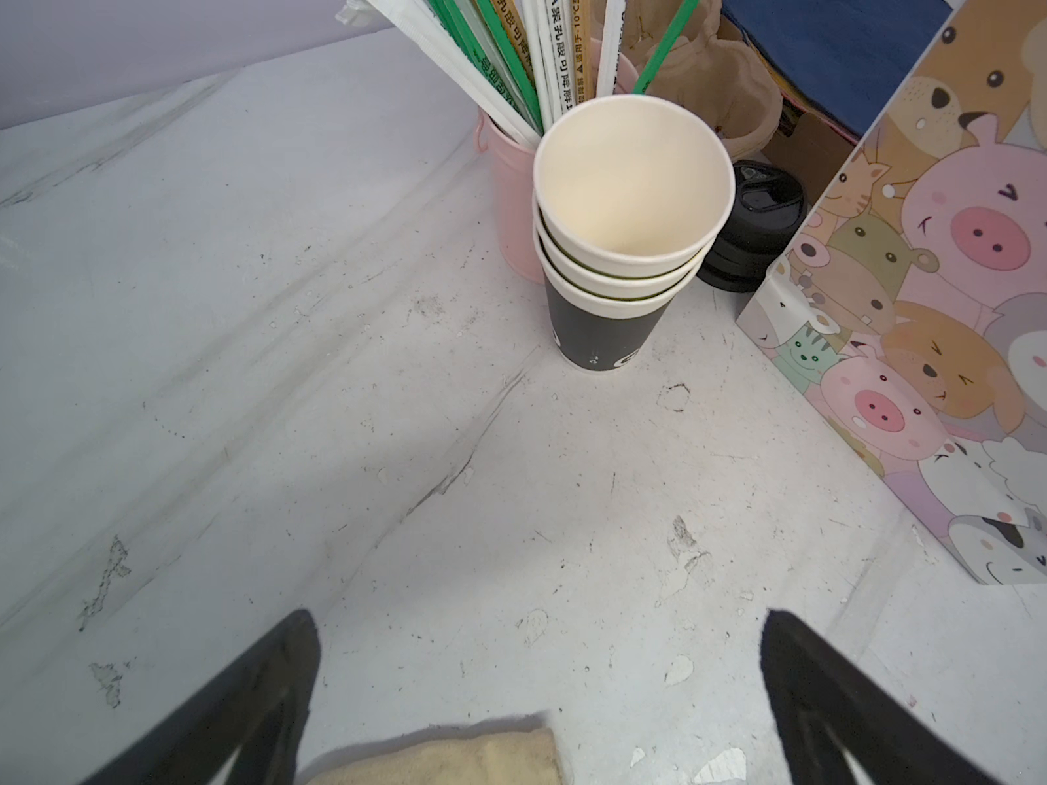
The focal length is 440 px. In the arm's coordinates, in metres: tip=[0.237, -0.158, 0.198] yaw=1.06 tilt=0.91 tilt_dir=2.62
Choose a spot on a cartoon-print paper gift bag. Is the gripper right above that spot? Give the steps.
Cartoon-print paper gift bag: pixel (989, 284)
Going straight down, the gripper lands at: (546, 617)
Gap right in the image ≈ 0.183 m
Gap up in the image ≈ 0.117 m
Image right, in the arm's axes = (cos(yaw), sin(yaw)) = (cos(1.06), sin(1.06)) = (0.489, 0.872)
Image up, in the arm's axes = (-sin(yaw), cos(yaw)) = (-0.872, 0.489)
Move = gap right × image right + gap up × image up = 0.183 × (0.489, 0.872) + 0.117 × (-0.872, 0.489) = (-0.013, 0.217) m
Target = tip + move = (0.237, -0.158) + (-0.013, 0.217) = (0.224, 0.059) m
Distance to move = √((-0.013)² + 0.217²) = 0.217 m
Lined up (within 0.02 m)? 0.217 ≥ 0.02, so no
